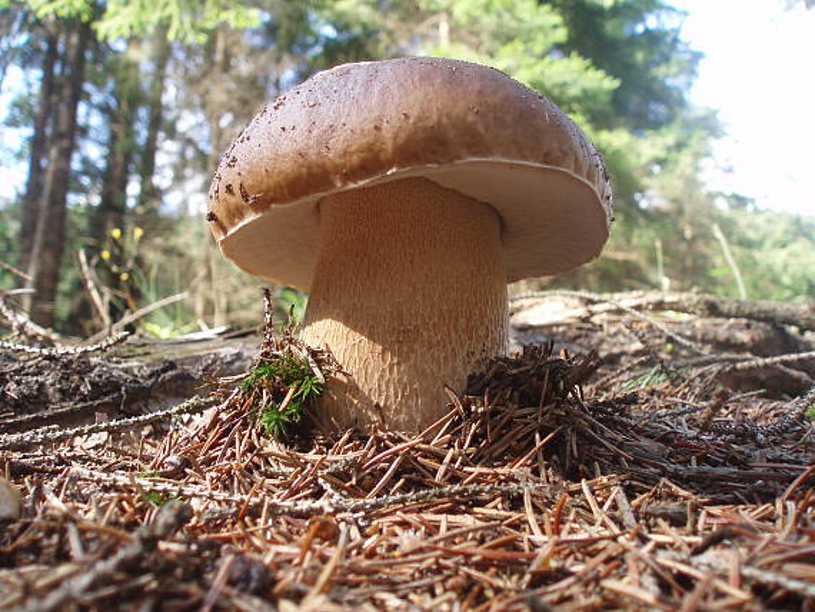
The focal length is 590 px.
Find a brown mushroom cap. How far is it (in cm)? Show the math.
Location: (406, 143)
Endpoints: (218, 169), (601, 160)
Span in pixels = √((601 − 218)² + (169 − 160)²) = 383 px
Actual span ≈ 11.6 cm
Depth = focal length × actual span ÷ span in pixels = 590 × 11.6 ÷ 383 = 17.9 cm
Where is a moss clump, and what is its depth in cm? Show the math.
Location: (280, 392)
Endpoints: (262, 429), (298, 356)
Span in pixels = √((298 − 262)² + (429 − 356)²) = 81 px
Actual span ≈ 2.8 cm
Depth = focal length × actual span ÷ span in pixels = 590 × 2.8 ÷ 81 = 20.4 cm
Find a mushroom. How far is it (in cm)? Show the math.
Location: (408, 220)
Endpoints: (256, 275), (585, 137)
Span in pixels = √((585 − 256)² + (275 − 137)²) = 357 px
Actual span ≈ 12.1 cm
Depth = focal length × actual span ÷ span in pixels = 590 × 12.1 ÷ 357 = 20.0 cm
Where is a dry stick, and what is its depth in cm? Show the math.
Location: (316, 506)
Endpoints: (72, 472), (552, 498)
Span in pixels = √((552 − 72)² + (498 − 472)²) = 481 px
Actual span ≈ 12.2 cm
Depth = focal length × actual span ÷ span in pixels = 590 × 12.2 ÷ 481 = 15.0 cm
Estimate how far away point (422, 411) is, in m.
0.199
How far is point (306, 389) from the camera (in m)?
0.199
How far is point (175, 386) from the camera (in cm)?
26.5
